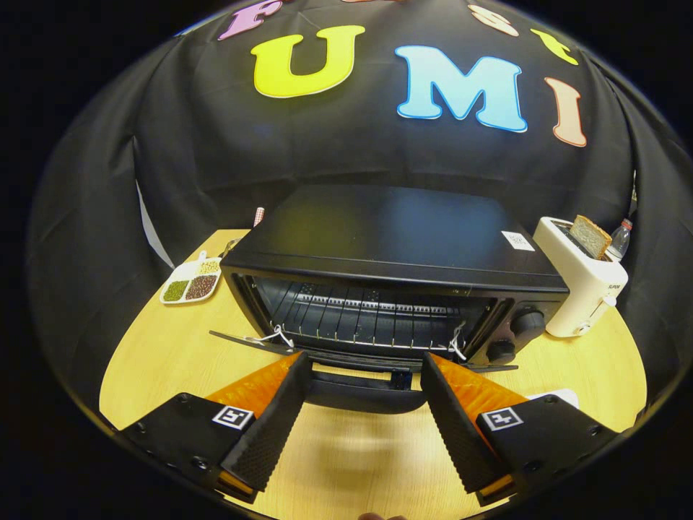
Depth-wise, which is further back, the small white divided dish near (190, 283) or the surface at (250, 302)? The small white divided dish near (190, 283).
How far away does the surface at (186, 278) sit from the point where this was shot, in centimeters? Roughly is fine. 39 cm.
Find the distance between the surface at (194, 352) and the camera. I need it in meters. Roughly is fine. 0.27 m.
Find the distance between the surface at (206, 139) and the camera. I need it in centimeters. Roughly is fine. 46 cm.
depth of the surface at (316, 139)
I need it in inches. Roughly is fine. 18 in.
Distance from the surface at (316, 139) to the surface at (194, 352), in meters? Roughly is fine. 0.54 m.
